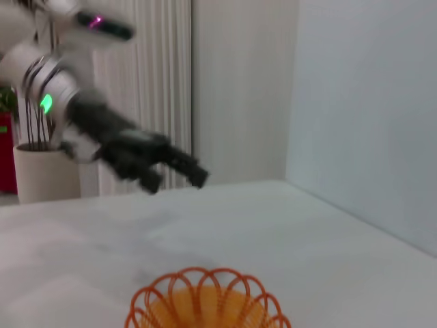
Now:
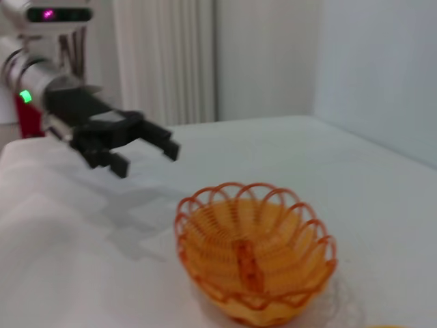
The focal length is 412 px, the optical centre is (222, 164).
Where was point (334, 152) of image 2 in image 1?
[306, 222]
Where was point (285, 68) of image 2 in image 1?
[258, 131]
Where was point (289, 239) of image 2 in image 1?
out of view
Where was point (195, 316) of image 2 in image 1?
out of view
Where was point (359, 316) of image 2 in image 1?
out of view
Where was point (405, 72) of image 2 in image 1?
[373, 144]
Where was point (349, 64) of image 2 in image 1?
[319, 133]
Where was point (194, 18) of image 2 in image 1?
[170, 81]
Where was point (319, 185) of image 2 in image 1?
[290, 262]
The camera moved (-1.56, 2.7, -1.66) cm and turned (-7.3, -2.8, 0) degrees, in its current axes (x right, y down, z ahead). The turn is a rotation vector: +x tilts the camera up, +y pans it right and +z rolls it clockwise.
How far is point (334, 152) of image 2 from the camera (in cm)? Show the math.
Match in image 1: (306, 222)
Lens distortion: small
Without the rotation = (306, 222) rotated by (7.3, 2.8, 0) degrees = (326, 169)
Shift in y = 169 − 152 = 17 px
Pixels from centre = 169 − 164 = 5 px
Depth = (focal length × move down − pixels from centre × move ahead) ÷ shift = (412 × 2.7 − 5 × (-1.66)) ÷ 17 = (1112.4 − (-8.3)) ÷ 17 = 1120.7 ÷ 17 = 65.9 cm
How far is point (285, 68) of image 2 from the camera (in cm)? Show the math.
Match in image 1: (258, 131)
Lens distortion: small
Without the rotation = (258, 131) rotated by (7.3, 2.8, 0) degrees = (279, 77)
Shift in y = 77 − 68 = 9 px, too small to triangulate
Depth by eye ≈ 118.5 cm
